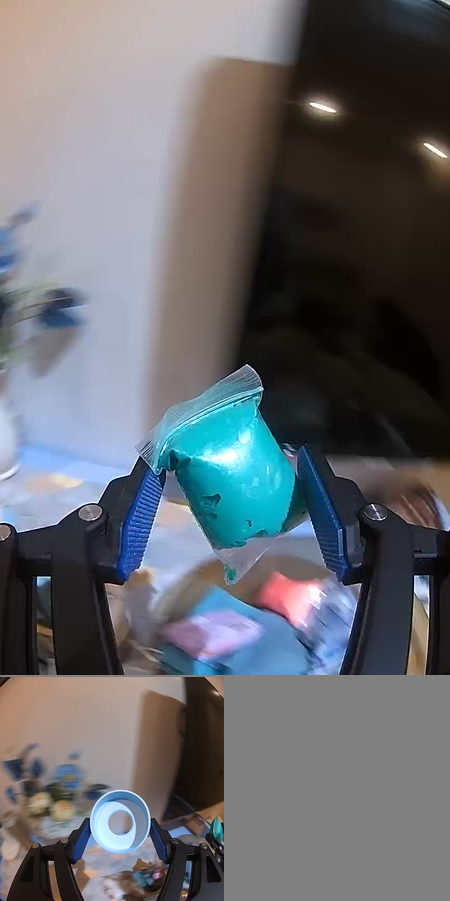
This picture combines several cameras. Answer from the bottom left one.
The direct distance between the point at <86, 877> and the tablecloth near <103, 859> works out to 9.7 centimeters.
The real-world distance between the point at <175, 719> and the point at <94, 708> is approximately 25.0 centimeters.
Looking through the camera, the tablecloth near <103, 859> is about 32.5 centimeters away.
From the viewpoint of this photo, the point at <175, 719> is 24.1 centimeters away.
